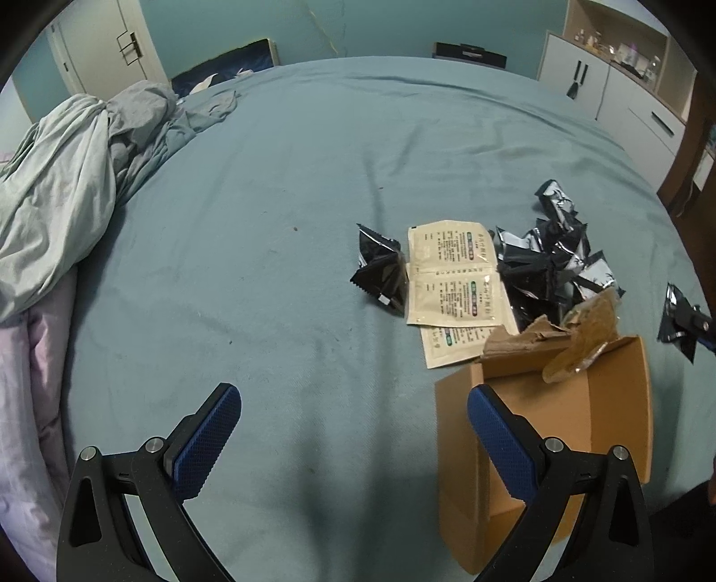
- At what distance from the camera does the spot at pixel column 202, row 455 appear, in centimetres? No need to be exact. Return JSON.
- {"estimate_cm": 7}
- The spot at pixel column 209, row 143 or the spot at pixel column 216, row 297, which one's closer? Return JSON.
- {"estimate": "spot at pixel column 216, row 297"}
- Need depth of the spot at pixel column 142, row 318 from the camera. In centimetres, please. No need to be exact. Return JSON.
- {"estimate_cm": 24}
